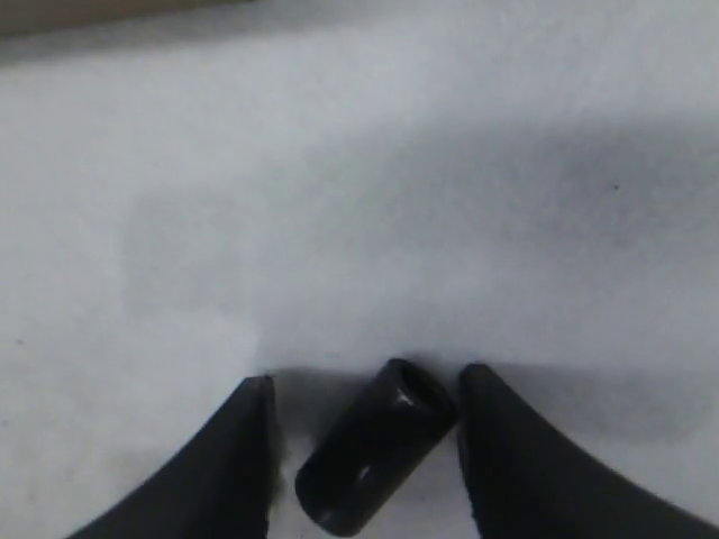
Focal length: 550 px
What distance separates the surface at [65, 511] from the camera?
Answer: 0.123 meters
What distance separates the surface at [563, 458] from the camera?
Answer: 0.081 meters
What distance separates the surface at [346, 157] from the camera?
Answer: 0.103 meters
What distance separates the surface at [465, 400] from the camera?
Answer: 0.102 meters
What distance separates the surface at [273, 338] from the camera?
Answer: 0.111 meters
What distance separates the surface at [230, 263] from the camera?
Answer: 0.108 meters
What's the as-the-crow-flies distance from the surface at [465, 400] to the surface at [65, 511]?
Answer: 0.093 meters
Estimate the distance between the camera and the surface at [664, 38].
Answer: 0.096 meters
